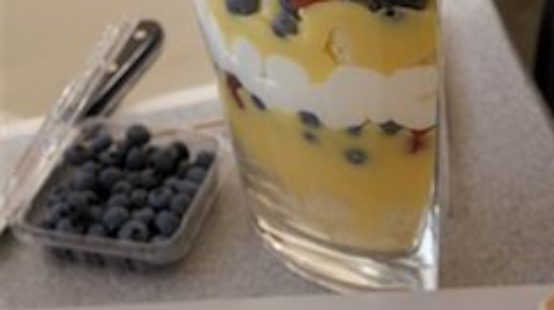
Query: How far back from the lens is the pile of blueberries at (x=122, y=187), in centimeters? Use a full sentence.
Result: The pile of blueberries at (x=122, y=187) appears at a camera distance of 120.7 cm.
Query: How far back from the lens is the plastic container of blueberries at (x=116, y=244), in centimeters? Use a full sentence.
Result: The plastic container of blueberries at (x=116, y=244) appears at a camera distance of 117.5 cm.
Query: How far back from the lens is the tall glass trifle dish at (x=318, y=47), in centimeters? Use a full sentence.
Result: The tall glass trifle dish at (x=318, y=47) appears at a camera distance of 110.1 cm.
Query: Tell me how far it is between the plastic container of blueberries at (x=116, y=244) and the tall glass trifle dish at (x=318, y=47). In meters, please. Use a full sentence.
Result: Measured in 3D, the distance from the plastic container of blueberries at (x=116, y=244) to the tall glass trifle dish at (x=318, y=47) is 0.173 m.
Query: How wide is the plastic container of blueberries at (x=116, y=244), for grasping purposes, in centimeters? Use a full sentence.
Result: The span of the plastic container of blueberries at (x=116, y=244) from edge to edge is 11.7 cm.
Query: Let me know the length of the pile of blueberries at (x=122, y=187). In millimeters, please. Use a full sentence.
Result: The maximum extent of the pile of blueberries at (x=122, y=187) is roughly 97 mm.
